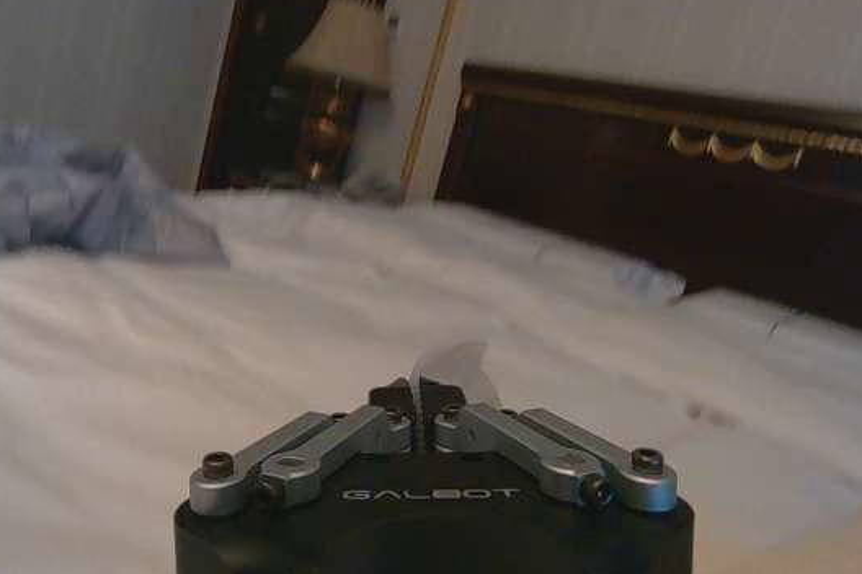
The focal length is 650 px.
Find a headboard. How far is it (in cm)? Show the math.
Position in the image: (759, 199)
Endpoints: (666, 266), (703, 95)
Apparent size = √((703 − 666)² + (266 − 95)²) = 175 px
Actual size ≈ 49.8 cm
Distance from the camera = focal length × actual size / apparent size = 650 × 49.8 / 175 = 185.0 cm
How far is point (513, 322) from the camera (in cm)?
98.4
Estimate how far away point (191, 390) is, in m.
0.474
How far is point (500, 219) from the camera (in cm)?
215.1
